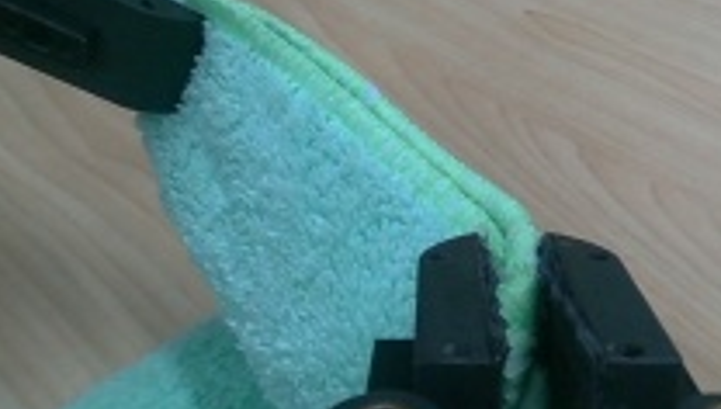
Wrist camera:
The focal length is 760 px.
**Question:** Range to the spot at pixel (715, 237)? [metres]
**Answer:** 0.211 metres

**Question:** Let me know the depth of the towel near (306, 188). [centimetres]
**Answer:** 12.4 centimetres

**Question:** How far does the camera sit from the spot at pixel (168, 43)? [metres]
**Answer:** 0.152 metres

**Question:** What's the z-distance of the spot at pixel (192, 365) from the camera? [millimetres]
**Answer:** 211 millimetres

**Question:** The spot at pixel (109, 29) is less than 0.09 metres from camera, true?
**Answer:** No

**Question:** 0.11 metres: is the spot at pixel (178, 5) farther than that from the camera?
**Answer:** Yes

